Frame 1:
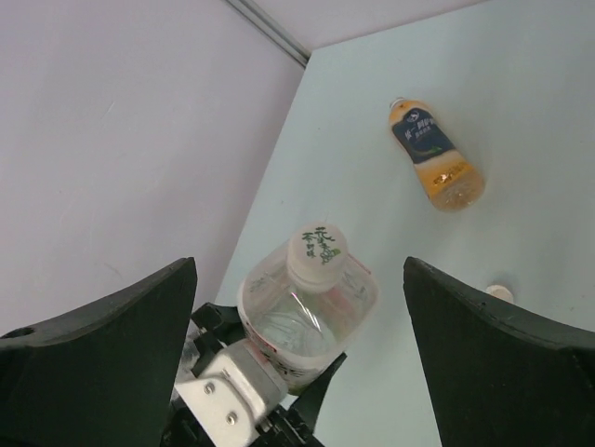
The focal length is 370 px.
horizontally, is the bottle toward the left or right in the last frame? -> right
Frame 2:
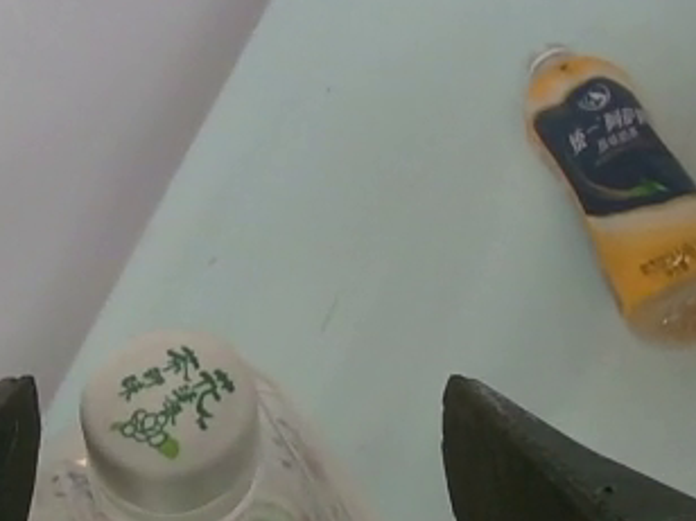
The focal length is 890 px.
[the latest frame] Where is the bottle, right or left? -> right
